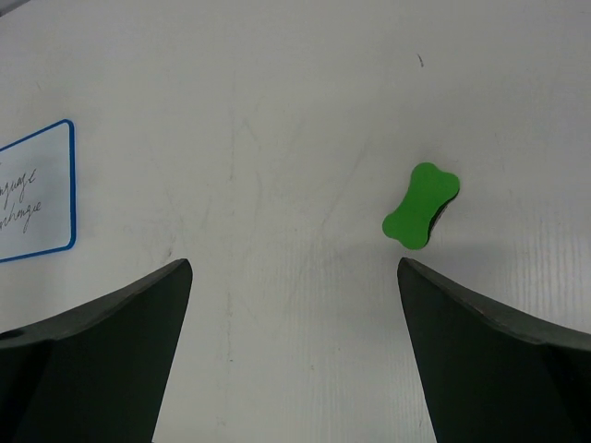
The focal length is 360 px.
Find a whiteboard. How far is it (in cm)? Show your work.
Pixel: (38, 182)
Opposite edges: (37, 132), (37, 254)
Span in pixels = 254 - 132 = 122 px
Real span ≈ 20.9 cm
Distance = focal length * real span / span in pixels = 360 * 20.9 / 122 = 61.7 cm
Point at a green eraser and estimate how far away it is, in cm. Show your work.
Pixel: (434, 188)
Opposite edges: (400, 242), (441, 171)
Span in pixels = sqrt((441 - 400)^2 + (242 - 171)^2) = 82 px
Real span ≈ 6.8 cm
Distance = focal length * real span / span in pixels = 360 * 6.8 / 82 = 29.9 cm
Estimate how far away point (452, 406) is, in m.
0.10
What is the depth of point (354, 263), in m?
0.34
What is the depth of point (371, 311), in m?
0.33
